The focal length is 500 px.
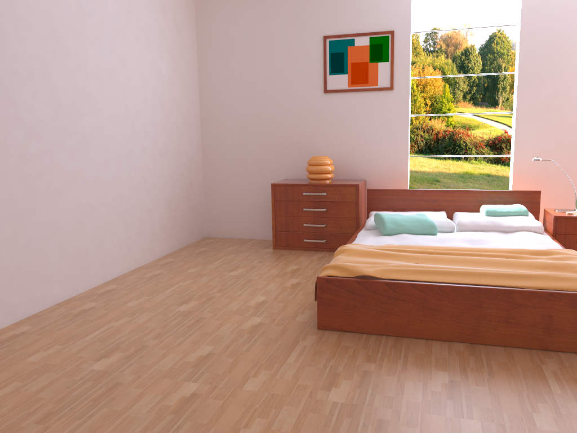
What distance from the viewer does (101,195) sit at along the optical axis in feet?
12.0

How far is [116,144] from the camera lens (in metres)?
3.81

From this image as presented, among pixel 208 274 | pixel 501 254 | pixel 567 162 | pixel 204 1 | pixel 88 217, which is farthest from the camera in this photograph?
pixel 204 1

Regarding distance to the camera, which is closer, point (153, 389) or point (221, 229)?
point (153, 389)

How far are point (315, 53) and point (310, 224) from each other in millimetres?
1605

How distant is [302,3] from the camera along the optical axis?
466cm

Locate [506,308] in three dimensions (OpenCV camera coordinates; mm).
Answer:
(1062, 448, 2431)

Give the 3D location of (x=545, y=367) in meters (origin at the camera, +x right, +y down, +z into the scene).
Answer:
(1.15, 0.68, 2.24)

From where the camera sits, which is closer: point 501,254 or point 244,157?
point 501,254

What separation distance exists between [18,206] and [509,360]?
9.10 feet

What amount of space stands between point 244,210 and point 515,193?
2.55 metres

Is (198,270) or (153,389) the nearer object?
(153,389)

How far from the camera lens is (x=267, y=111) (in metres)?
4.92

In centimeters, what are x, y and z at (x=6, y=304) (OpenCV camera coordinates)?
(-162, 50, 287)

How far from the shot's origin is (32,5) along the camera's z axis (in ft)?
9.83

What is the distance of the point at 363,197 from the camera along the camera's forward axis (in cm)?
460

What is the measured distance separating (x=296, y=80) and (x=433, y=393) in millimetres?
3452

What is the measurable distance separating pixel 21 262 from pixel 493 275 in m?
2.66

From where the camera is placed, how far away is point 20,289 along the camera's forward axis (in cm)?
296

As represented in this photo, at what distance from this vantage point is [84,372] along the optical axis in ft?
7.50

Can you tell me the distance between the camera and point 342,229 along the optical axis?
4.47 metres

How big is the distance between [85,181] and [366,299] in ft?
6.98

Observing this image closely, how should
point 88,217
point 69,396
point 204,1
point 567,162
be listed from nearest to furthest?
point 69,396
point 88,217
point 567,162
point 204,1
